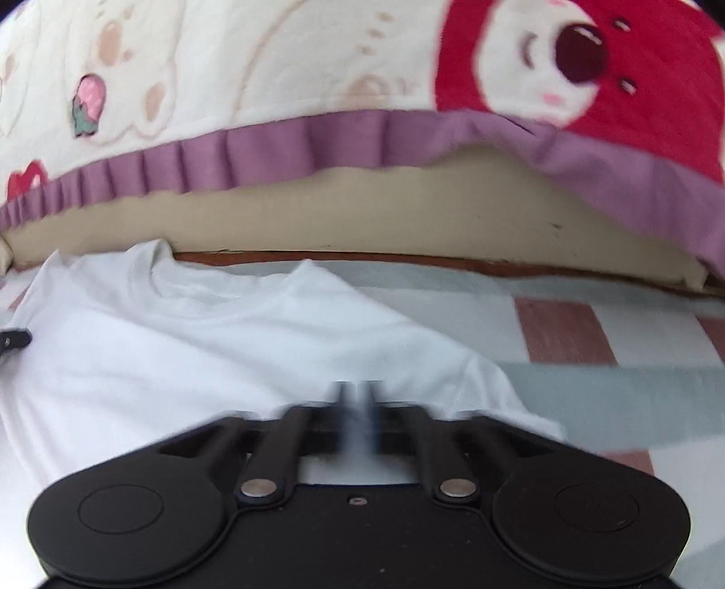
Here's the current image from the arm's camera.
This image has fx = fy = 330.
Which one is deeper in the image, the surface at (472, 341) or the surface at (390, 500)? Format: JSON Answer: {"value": "surface at (472, 341)"}
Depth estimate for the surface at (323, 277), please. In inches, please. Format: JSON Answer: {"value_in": 9.2}
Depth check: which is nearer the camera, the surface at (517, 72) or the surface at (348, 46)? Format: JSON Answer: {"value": "surface at (517, 72)"}
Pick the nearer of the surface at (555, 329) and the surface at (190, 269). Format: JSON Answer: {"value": "surface at (555, 329)"}
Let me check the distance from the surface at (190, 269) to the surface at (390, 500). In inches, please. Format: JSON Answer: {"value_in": 11.4}
